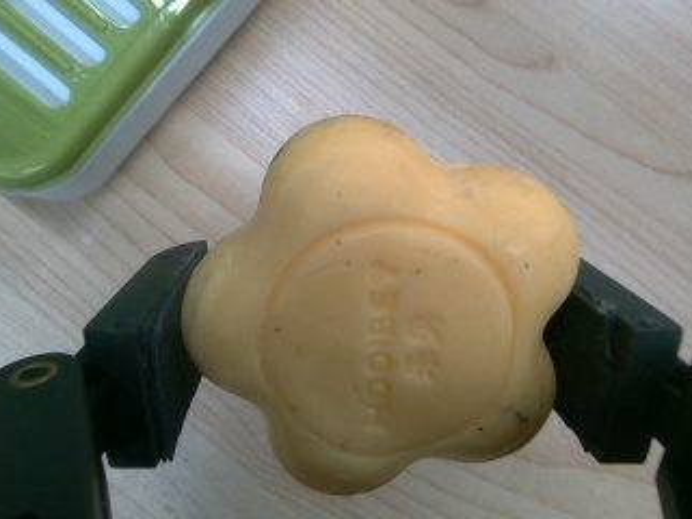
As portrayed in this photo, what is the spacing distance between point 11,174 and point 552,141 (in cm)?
16.9

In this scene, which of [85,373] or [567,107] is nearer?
[85,373]

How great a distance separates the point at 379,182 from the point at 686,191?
16.0cm

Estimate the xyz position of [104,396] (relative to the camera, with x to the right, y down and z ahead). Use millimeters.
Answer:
(-35, 20, 67)

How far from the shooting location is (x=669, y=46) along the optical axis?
17.2cm

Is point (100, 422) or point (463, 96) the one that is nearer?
point (100, 422)

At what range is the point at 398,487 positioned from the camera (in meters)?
0.16

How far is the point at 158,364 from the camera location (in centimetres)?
6.9

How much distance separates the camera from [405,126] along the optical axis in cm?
16.5

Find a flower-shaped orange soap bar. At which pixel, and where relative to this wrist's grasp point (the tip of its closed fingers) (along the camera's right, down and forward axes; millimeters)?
(386, 297), offset (-1, -1, -50)

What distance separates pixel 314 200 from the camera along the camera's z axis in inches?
2.50

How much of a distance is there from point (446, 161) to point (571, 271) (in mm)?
99

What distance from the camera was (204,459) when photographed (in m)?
0.16

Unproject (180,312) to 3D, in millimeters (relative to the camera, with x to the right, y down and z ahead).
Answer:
(-28, 9, 78)

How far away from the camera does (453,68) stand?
0.546 feet

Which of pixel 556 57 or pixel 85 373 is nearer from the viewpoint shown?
pixel 85 373

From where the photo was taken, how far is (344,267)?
0.205ft
